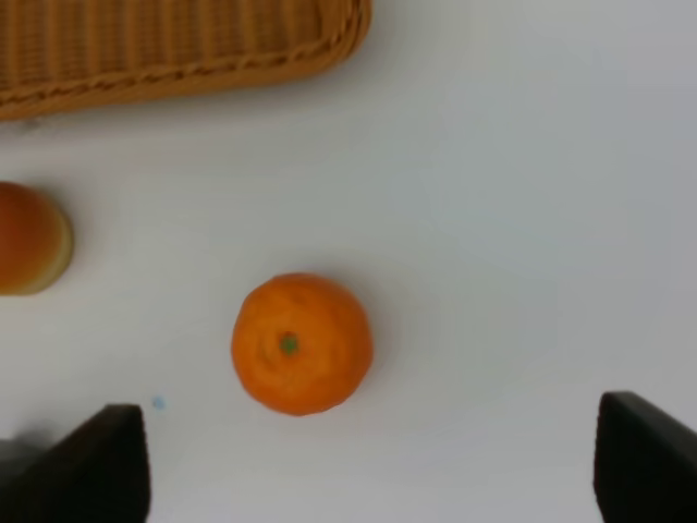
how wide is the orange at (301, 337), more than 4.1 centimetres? yes
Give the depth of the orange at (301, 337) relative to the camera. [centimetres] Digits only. 31.2
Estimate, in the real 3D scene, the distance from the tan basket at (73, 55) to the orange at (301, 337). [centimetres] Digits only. 22.7
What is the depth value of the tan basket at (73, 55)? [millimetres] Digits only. 394
